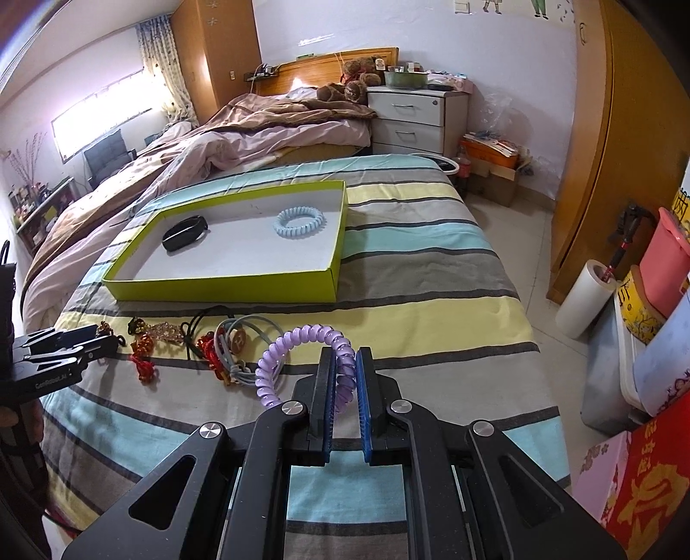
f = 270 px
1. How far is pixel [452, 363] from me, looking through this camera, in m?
Approximately 0.155 m.
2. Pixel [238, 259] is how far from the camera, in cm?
Approximately 25.0 cm.
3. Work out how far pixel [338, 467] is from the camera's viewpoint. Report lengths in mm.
Approximately 119 mm.
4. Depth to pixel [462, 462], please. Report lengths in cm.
Approximately 6.1 cm.
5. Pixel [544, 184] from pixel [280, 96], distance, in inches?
Approximately 75.1 in.
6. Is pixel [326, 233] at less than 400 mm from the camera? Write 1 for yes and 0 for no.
1
